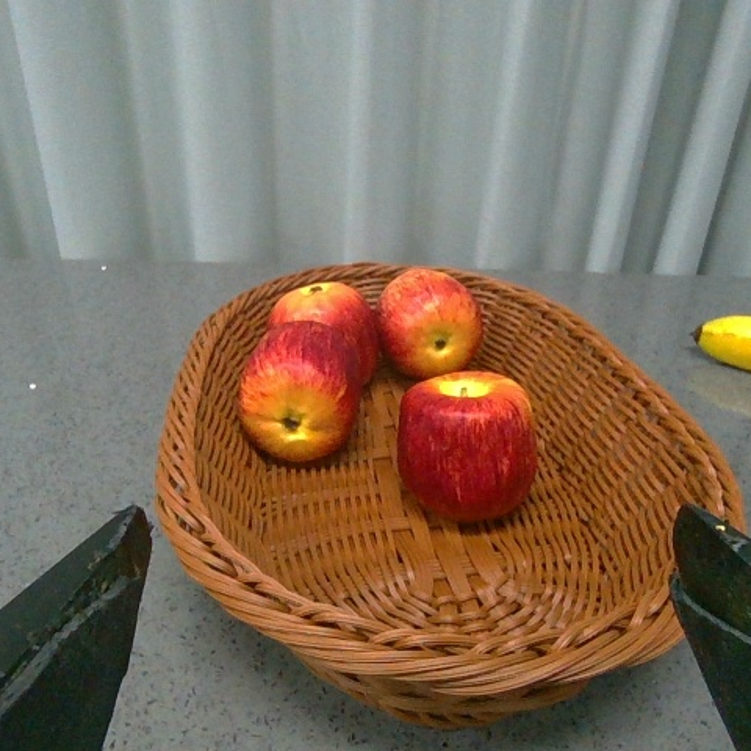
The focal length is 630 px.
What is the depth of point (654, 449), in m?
0.285
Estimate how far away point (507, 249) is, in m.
0.668
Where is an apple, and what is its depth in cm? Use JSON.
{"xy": [465, 423], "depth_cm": 26.8}
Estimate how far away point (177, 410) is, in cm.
29.0
